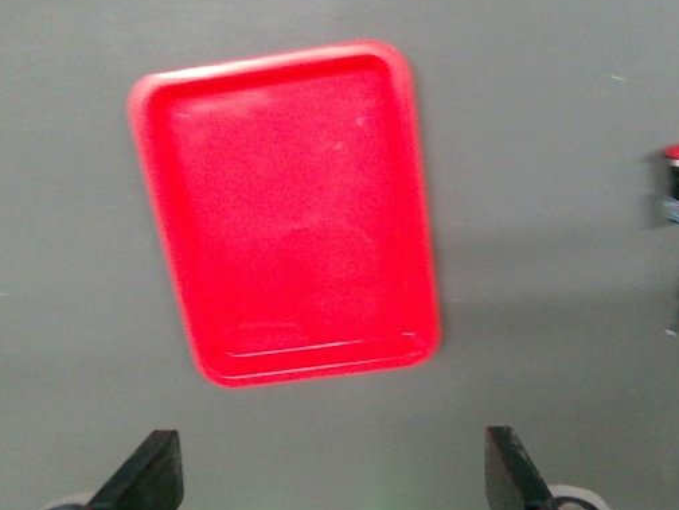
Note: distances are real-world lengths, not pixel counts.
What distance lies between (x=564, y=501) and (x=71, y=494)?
28.67 inches

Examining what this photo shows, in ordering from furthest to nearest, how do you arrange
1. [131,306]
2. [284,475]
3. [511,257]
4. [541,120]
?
[284,475]
[131,306]
[511,257]
[541,120]

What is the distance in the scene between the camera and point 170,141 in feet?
1.751

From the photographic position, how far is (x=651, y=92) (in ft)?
1.622

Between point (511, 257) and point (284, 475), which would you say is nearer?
point (511, 257)

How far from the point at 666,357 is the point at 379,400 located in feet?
1.090

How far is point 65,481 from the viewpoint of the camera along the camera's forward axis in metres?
0.665

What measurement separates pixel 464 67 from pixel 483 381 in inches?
13.49

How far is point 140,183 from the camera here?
1.813ft

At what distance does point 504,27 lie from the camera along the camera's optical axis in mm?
488

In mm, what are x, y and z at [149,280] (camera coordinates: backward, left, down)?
(-582, 207, 28)

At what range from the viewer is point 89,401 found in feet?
2.065

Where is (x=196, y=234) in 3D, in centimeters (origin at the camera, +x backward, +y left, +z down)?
(-56.3, 15.1, -2.1)

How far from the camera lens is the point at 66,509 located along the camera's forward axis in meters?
0.111

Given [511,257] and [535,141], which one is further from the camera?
[511,257]

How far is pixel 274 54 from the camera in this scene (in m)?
0.505

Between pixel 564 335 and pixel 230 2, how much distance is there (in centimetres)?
48.9
